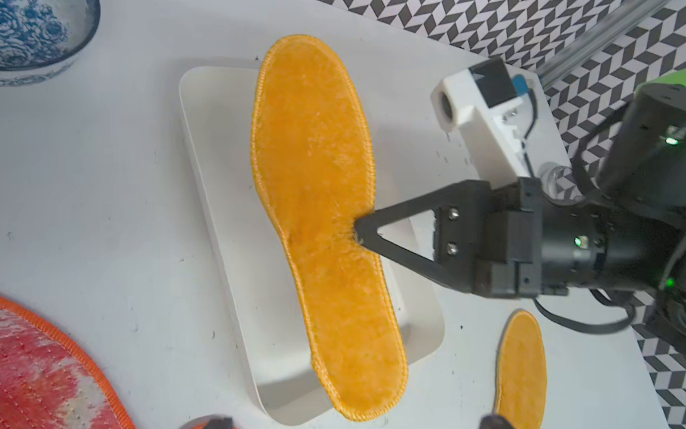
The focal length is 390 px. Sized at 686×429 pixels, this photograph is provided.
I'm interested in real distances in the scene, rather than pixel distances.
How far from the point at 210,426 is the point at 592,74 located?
0.898 metres

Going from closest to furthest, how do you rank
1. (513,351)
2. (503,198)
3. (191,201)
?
(503,198) < (191,201) < (513,351)

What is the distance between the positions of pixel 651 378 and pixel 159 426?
73.1 cm

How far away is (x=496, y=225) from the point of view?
22.8cm

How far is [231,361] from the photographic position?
0.306m

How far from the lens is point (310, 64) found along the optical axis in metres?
0.239

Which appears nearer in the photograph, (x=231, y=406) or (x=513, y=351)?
(x=231, y=406)

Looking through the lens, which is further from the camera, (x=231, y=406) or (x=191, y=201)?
(x=191, y=201)

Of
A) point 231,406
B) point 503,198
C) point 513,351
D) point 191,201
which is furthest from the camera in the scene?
point 513,351

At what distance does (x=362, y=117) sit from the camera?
0.807 feet

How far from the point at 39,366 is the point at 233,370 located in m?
0.126

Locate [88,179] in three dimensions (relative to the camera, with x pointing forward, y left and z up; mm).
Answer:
(291, 196, 25)

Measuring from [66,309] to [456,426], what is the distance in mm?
363

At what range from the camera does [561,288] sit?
24.9 cm

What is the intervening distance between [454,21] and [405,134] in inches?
9.59

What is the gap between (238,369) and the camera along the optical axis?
306 mm

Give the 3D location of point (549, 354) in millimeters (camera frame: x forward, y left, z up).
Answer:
(525, -269, -170)

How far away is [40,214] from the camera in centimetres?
26.8

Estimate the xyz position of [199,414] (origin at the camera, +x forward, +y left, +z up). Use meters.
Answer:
(0.284, 0.105, -0.135)

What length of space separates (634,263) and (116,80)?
0.407 meters

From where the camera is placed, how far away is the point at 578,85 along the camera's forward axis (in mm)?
777

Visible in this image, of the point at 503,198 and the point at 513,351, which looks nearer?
the point at 503,198

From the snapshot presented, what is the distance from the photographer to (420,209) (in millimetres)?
245
